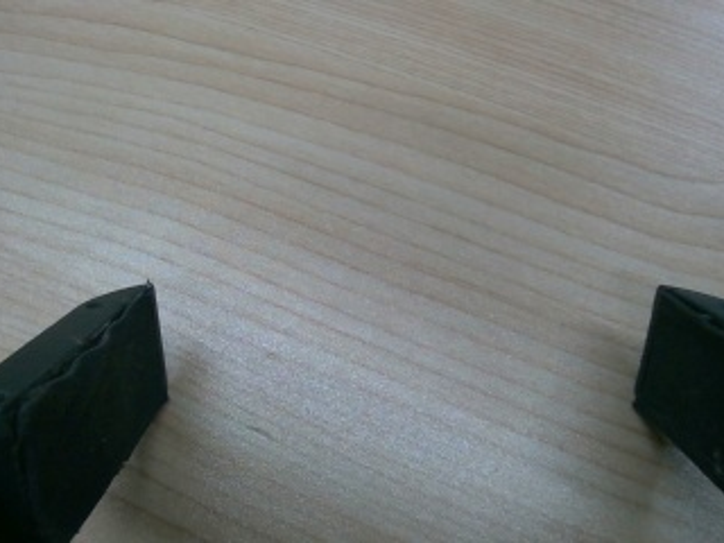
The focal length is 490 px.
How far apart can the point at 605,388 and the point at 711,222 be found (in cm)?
5.0

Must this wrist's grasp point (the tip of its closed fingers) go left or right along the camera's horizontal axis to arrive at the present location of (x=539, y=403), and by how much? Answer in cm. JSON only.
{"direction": "right", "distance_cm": 2.7}

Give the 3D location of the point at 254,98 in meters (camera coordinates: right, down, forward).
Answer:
(-0.029, -0.046, 0.131)

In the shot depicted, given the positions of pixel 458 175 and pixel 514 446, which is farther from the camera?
pixel 458 175

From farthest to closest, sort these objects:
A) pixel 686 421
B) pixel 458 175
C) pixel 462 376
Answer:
pixel 458 175, pixel 462 376, pixel 686 421

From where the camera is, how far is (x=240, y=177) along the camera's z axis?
119 mm

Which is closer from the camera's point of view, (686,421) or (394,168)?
(686,421)

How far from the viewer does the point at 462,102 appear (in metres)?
0.130

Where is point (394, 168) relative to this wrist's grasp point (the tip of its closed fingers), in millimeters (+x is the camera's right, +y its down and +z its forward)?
(0, -32, 8)

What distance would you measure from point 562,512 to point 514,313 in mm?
38

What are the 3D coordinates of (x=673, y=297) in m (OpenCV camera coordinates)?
(0.048, 0.004, 0.076)

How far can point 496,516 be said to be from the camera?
0.282 ft

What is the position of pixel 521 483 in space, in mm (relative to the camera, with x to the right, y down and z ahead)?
(29, 38, 88)

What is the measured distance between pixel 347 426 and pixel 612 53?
4.94 inches

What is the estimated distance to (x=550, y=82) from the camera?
0.133 m

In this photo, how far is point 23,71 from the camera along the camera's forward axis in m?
0.136

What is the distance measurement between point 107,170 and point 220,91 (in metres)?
0.036

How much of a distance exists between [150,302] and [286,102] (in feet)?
0.237

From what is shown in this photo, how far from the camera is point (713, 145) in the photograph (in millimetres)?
123

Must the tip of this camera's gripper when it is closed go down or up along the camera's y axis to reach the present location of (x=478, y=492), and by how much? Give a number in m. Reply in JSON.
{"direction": "down", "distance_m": 0.033}

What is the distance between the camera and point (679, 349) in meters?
0.074

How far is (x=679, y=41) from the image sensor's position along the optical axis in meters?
0.141

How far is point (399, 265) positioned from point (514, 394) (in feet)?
0.116

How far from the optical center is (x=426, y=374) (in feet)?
0.319

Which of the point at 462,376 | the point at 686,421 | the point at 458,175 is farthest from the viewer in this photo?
the point at 458,175

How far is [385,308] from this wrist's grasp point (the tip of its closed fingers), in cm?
0.9
